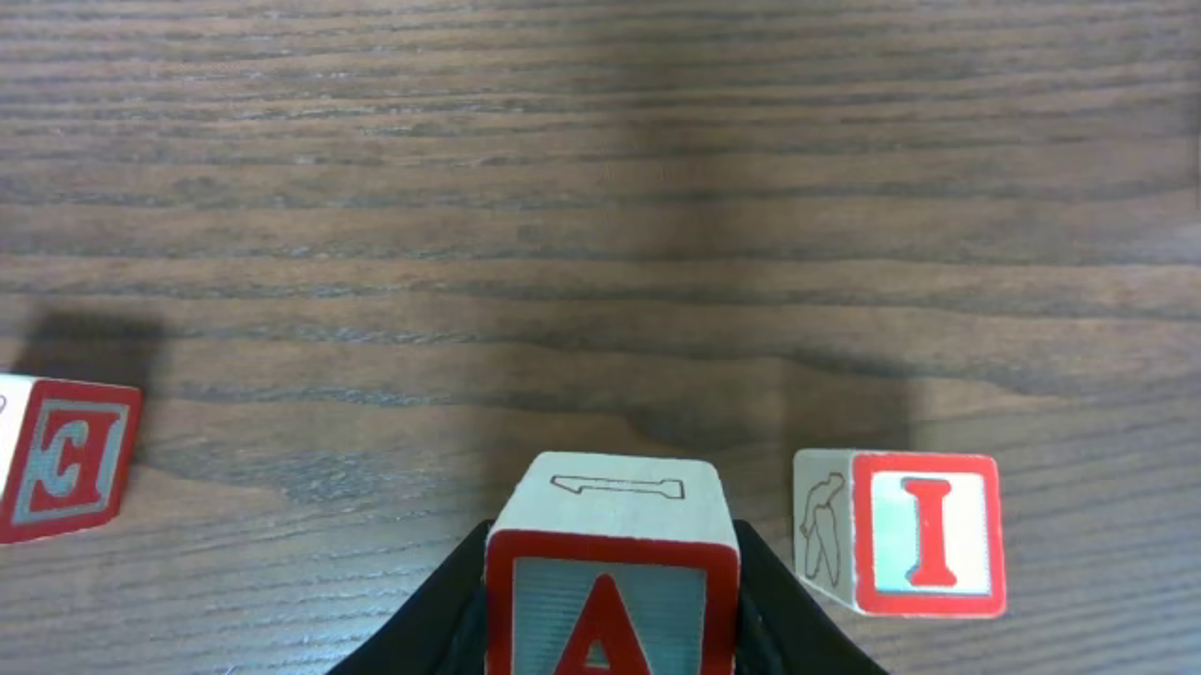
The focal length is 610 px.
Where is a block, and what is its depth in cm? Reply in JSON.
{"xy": [610, 565], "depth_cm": 7.1}
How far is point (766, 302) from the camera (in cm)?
15.1
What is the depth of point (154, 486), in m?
0.14
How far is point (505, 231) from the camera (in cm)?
15.0
